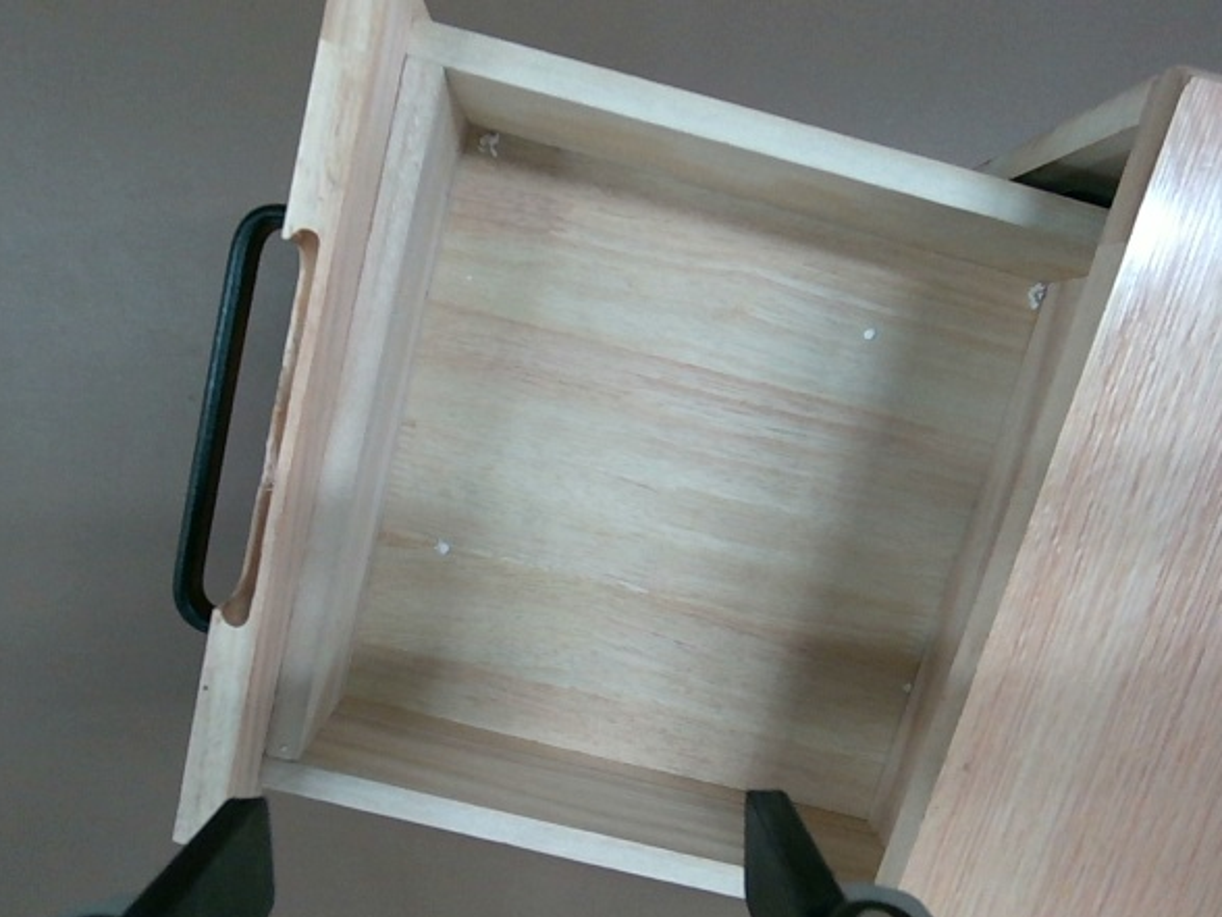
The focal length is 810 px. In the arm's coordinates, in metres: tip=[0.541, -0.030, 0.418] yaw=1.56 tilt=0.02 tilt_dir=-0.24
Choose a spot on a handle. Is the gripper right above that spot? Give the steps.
Handle: at (262, 219)
Where the gripper would land: (535, 540)
Offset right in the picture ≈ -0.096 m
Offset up in the picture ≈ 0.134 m
Picture right, in the arm's axes = (cos(yaw), sin(yaw)) = (cos(1.56), sin(1.56)) = (0.011, 1.000)
Picture up, in the arm's axes = (-sin(yaw), cos(yaw)) = (-1.000, 0.011)
Move = offset right × picture right + offset up × picture up = -0.096 × (0.011, 1.000) + 0.134 × (-1.000, 0.011) = (-0.135, -0.095) m
Target = tip + move = (0.541, -0.030) + (-0.135, -0.095) = (0.406, -0.125) m
Length of the move = √((-0.135)² + (-0.095)²) = 0.165 m
Lined up (within 0.02 m)? 0.165 ≥ 0.02, so no
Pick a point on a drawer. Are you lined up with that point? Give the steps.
Drawer: at (678, 389)
Where the gripper would land: (535, 540)
Offset right in the picture ≈ 0.064 m
Offset up in the picture ≈ 0.068 m
Picture right, in the arm's axes = (cos(yaw), sin(yaw)) = (cos(1.56), sin(1.56)) = (0.011, 1.000)
Picture up, in the arm's axes = (-sin(yaw), cos(yaw)) = (-1.000, 0.011)
Move = offset right × picture right + offset up × picture up = 0.064 × (0.011, 1.000) + 0.068 × (-1.000, 0.011) = (-0.067, 0.065) m
Target = tip + move = (0.541, -0.030) + (-0.067, 0.065) = (0.474, 0.035) m
Length of the move = √((-0.067)² + 0.065²) = 0.093 m
Lined up (within 0.02 m)? 0.093 ≥ 0.02, so no
